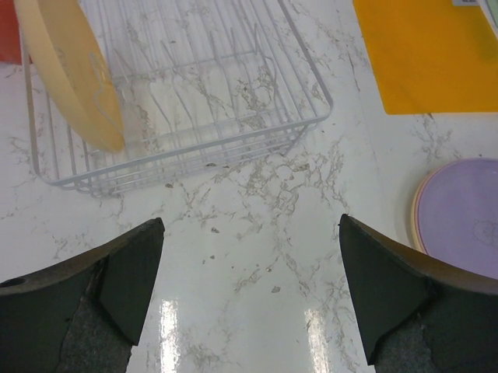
Input: So is the yellow plate at pixel <50, 50> closer to the fingertips, or the purple plate at pixel <457, 217>?
Output: yellow plate
